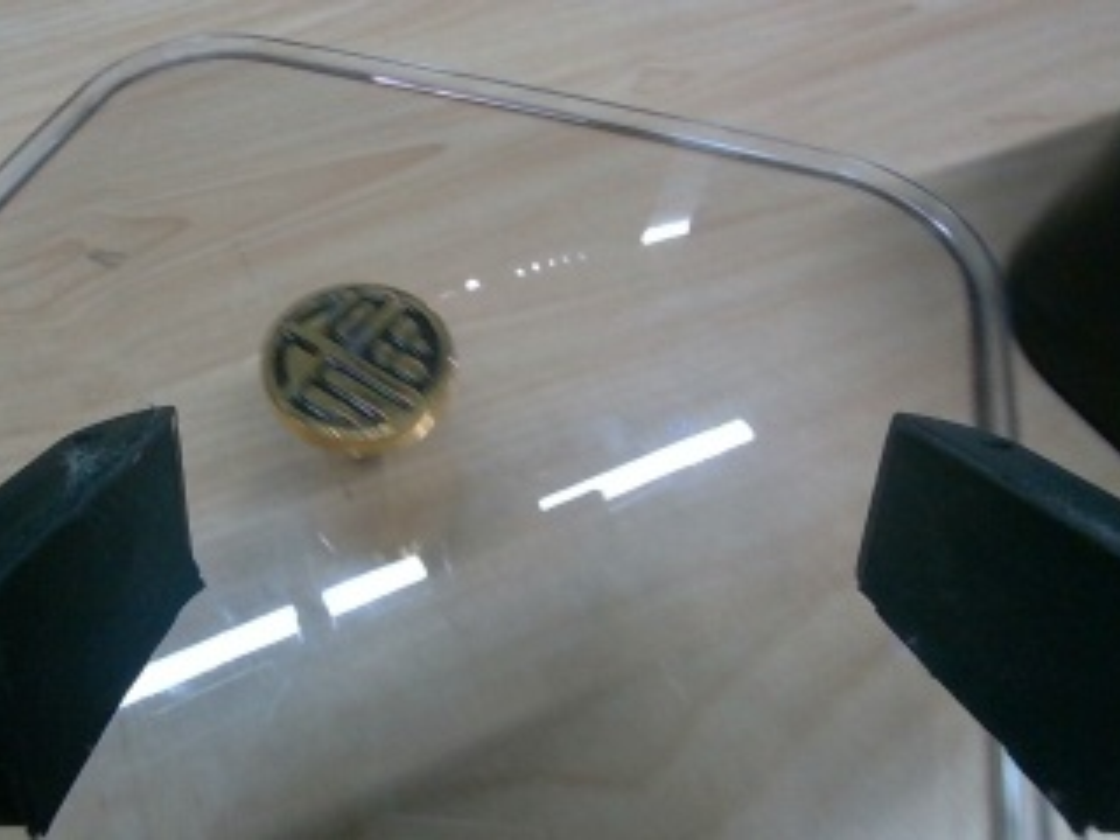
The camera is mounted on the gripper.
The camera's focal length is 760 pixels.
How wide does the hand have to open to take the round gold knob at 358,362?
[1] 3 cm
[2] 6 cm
1
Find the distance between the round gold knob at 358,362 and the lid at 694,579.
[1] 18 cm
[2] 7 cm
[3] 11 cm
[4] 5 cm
2
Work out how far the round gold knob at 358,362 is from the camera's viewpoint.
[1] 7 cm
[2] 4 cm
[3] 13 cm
3
